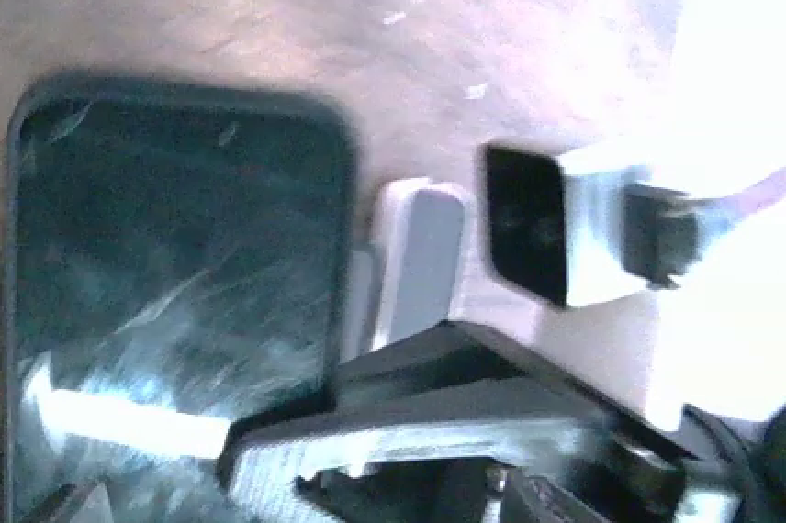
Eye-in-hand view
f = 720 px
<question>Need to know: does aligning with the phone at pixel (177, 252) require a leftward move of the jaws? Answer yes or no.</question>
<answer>Yes.</answer>
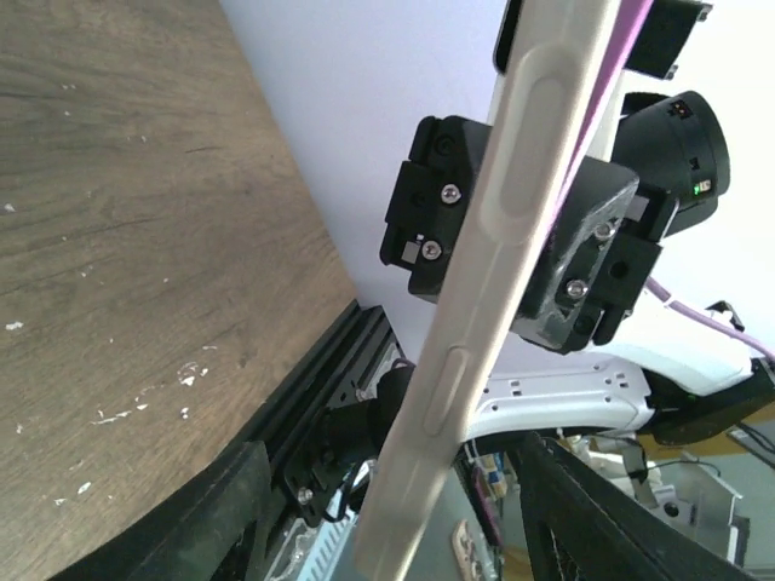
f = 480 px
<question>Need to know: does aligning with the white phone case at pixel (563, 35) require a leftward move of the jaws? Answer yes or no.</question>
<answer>No.</answer>
